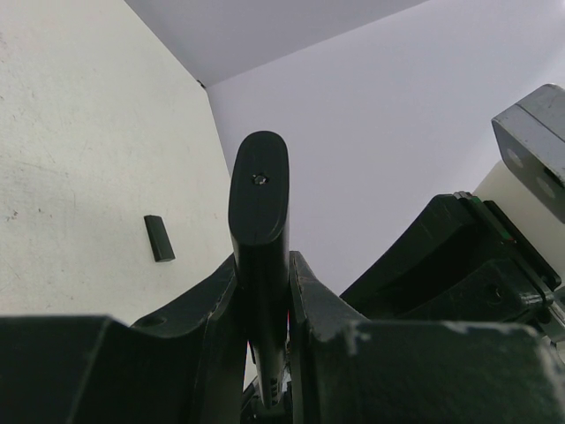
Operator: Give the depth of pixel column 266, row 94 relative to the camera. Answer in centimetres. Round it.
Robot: 96 centimetres from the camera.
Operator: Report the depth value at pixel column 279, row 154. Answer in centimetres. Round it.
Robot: I'd estimate 9 centimetres.
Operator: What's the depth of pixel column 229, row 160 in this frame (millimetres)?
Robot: The camera is 944 millimetres from pixel column 229, row 160.
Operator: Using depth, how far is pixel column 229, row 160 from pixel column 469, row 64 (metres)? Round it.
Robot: approx 0.66 metres
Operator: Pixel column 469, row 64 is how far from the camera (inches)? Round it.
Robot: I'd estimate 34 inches.
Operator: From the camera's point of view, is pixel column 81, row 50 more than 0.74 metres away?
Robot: no
